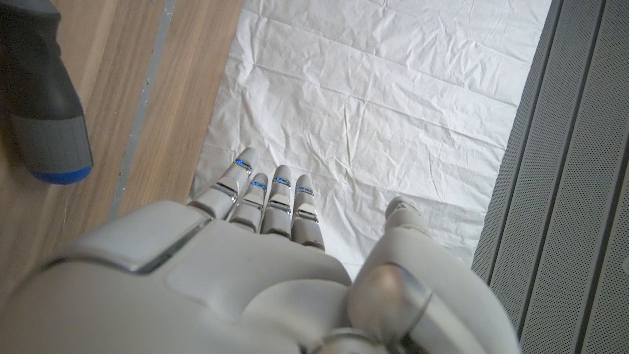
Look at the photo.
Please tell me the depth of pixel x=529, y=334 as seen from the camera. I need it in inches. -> Roughly 41.7 inches.
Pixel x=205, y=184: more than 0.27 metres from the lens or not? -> Yes.
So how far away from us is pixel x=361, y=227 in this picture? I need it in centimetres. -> Roughly 61.2 centimetres.
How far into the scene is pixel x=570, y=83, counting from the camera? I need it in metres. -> Roughly 1.227 metres.
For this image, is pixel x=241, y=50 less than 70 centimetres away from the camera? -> Yes.
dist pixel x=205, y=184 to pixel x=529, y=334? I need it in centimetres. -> Roughly 155.1 centimetres.
